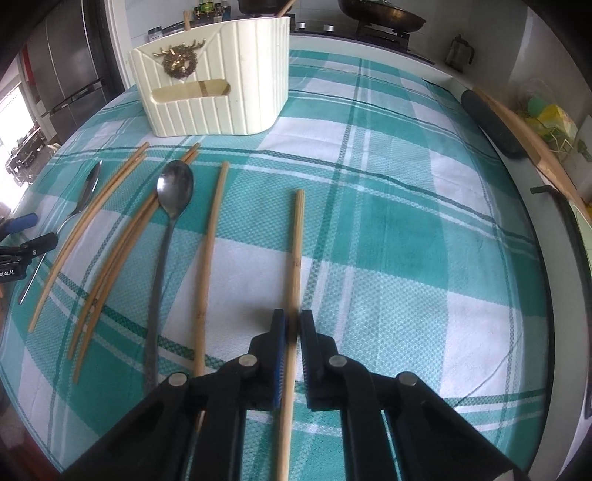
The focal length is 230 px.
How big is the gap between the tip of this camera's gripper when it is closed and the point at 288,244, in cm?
4.9

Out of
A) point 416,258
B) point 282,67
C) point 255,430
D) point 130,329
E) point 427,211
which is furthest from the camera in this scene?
point 282,67

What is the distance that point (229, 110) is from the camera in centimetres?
18.4

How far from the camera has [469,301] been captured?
0.428ft

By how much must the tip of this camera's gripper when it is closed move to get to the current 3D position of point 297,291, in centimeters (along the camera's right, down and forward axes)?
(0.2, -1.6, 0.5)

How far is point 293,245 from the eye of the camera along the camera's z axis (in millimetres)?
150

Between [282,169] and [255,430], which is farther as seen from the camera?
[282,169]

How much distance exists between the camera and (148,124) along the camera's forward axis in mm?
239

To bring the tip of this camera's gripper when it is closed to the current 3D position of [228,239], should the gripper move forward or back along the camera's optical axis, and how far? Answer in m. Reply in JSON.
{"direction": "forward", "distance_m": 0.021}

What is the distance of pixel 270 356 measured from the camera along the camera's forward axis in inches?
3.18

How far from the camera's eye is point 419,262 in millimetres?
145

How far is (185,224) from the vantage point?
6.15 inches

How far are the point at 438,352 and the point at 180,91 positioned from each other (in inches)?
12.27

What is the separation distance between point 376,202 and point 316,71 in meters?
0.36

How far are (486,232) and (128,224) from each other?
0.33m

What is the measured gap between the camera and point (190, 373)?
109mm

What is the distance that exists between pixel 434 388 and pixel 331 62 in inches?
23.41

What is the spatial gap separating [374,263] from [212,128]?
20.7cm

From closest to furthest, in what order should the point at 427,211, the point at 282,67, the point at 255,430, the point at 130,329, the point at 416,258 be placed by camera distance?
the point at 255,430 → the point at 130,329 → the point at 416,258 → the point at 427,211 → the point at 282,67

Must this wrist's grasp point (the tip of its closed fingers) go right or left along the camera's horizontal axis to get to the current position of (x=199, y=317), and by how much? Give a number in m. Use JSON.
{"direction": "left", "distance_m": 0.056}

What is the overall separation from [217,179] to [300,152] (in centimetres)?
8.1

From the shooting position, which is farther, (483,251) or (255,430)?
(483,251)

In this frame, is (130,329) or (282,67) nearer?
(130,329)

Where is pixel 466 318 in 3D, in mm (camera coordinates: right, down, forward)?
(126, 46, 124)

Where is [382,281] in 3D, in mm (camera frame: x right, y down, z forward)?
(58, 17, 138)

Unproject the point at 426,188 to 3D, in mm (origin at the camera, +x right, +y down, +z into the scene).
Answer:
(128, -64, 182)

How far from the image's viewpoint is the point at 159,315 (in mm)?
123
